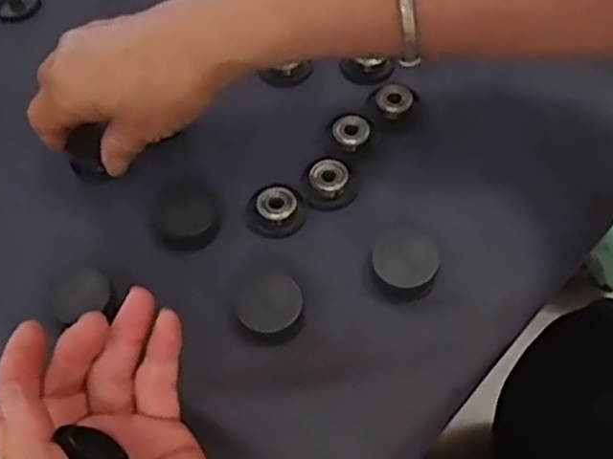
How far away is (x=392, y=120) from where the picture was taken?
41.3cm

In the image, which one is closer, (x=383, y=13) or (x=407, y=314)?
(x=383, y=13)

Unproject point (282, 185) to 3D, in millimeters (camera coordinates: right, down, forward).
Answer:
(-14, -24, 389)

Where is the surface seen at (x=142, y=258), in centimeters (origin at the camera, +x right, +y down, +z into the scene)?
(-8.8, 1.6, 37.1)

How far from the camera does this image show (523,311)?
35.2 centimetres

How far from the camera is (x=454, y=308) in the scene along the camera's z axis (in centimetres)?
35.0

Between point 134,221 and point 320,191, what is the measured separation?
0.10 metres

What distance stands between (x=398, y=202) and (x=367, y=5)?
0.414ft

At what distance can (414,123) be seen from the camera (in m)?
0.41

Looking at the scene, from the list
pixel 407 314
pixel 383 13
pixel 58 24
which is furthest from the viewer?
pixel 58 24

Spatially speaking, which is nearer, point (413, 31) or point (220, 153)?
point (413, 31)

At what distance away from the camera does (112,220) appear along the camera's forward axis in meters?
0.38

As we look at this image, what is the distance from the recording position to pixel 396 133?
413 mm

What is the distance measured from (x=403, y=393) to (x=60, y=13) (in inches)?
13.99

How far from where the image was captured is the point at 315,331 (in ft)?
1.13

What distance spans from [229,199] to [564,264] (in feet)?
0.59

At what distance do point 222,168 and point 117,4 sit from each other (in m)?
0.18

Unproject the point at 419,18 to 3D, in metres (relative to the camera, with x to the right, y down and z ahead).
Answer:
(0.048, -0.090, 0.300)

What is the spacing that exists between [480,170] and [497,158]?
0.01 meters

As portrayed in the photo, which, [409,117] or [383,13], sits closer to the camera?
[383,13]

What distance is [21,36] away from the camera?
0.47 metres

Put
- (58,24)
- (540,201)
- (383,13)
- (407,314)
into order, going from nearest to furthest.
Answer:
(383,13) → (407,314) → (540,201) → (58,24)

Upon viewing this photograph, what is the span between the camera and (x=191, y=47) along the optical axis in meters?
0.31
